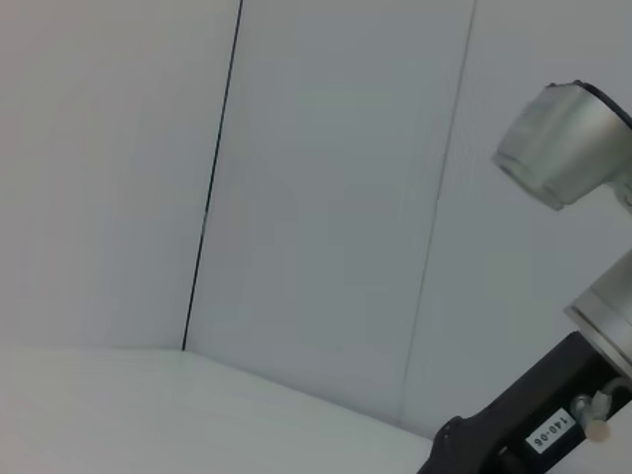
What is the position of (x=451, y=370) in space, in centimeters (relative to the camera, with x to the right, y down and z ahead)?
(15.1, 14.9, 98.8)

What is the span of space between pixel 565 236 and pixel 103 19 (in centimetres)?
63.6

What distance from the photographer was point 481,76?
3.331ft

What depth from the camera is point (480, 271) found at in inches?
38.54

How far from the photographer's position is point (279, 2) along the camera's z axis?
125.2 cm

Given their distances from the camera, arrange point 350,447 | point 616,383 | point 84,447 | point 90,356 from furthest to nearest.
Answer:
point 90,356 > point 350,447 > point 84,447 > point 616,383

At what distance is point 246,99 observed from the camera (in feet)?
4.177

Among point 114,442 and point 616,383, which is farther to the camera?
point 114,442

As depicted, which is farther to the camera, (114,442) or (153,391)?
(153,391)

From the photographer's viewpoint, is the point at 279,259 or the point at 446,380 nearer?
the point at 446,380

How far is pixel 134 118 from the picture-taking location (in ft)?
3.905

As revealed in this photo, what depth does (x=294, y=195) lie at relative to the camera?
1.188 meters

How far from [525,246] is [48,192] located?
58.5cm

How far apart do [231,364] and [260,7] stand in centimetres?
50.6

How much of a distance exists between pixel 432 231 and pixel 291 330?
0.814ft

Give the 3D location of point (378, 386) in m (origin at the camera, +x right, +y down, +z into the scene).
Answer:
(0.075, 0.179, 1.054)

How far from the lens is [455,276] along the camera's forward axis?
3.282 ft

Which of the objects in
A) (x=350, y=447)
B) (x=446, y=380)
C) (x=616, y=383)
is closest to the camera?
(x=616, y=383)

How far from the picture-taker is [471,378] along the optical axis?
3.180ft

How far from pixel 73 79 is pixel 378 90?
38.3 cm

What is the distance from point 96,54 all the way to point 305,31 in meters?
0.279

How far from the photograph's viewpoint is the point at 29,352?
107.4 centimetres

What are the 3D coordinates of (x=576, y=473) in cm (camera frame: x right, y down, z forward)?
(25.5, 23.3, 87.3)
